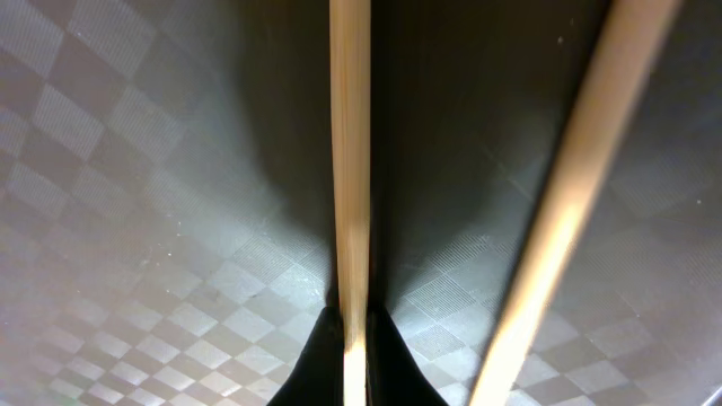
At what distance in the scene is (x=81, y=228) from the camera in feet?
0.303

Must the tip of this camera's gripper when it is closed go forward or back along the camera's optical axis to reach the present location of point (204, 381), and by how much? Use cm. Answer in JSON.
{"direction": "forward", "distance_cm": 3.3}

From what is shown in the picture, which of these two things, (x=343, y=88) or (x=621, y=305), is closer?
(x=343, y=88)

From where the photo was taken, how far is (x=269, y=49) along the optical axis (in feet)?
0.200

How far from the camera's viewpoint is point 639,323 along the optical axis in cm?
8.3

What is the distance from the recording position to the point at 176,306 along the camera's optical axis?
10.5 centimetres

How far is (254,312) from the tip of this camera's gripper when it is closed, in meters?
0.030

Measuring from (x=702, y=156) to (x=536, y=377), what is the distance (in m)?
0.068

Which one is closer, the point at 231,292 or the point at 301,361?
the point at 301,361

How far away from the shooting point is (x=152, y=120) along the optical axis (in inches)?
2.84

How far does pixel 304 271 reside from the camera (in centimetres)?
9.0

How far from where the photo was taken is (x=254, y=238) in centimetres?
8.6

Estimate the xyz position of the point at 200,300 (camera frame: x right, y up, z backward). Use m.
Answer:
(-0.044, -0.028, -0.102)

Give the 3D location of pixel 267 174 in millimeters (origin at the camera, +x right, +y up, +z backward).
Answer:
(-18, 6, -75)

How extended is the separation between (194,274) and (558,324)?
0.092 meters

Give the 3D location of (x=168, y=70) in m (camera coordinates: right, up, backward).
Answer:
(-0.034, 0.024, -0.066)

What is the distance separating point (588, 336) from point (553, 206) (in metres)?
0.042

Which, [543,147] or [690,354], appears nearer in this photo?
[543,147]

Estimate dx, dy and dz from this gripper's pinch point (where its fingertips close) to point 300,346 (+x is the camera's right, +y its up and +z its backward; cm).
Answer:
(-1.7, -0.8, -1.3)

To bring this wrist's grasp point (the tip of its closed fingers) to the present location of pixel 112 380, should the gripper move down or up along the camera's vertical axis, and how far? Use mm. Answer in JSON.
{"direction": "down", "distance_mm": 33}

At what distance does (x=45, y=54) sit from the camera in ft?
0.221

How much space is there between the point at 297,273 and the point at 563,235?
0.060 meters

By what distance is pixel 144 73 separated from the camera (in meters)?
0.067

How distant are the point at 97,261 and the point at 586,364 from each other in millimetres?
133
